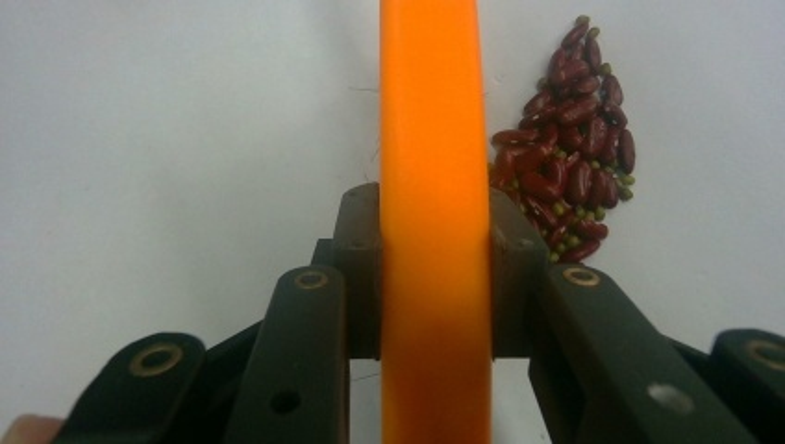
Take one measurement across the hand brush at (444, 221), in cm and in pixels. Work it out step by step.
Real span ≈ 2.2 cm
Edge pixels: (380, 222), (489, 221)
Span in pixels = sqrt((489 - 380)^2 + (222 - 221)^2) = 109 px
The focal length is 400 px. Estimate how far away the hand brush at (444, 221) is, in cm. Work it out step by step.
Depth = focal length * real span / span in pixels = 400 * 2.2 / 109 = 8.1 cm
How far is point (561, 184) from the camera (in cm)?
15.0
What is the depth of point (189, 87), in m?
0.177
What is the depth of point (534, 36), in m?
0.169
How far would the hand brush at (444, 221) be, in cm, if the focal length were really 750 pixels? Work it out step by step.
Depth = focal length * real span / span in pixels = 750 * 2.2 / 109 = 15.1 cm
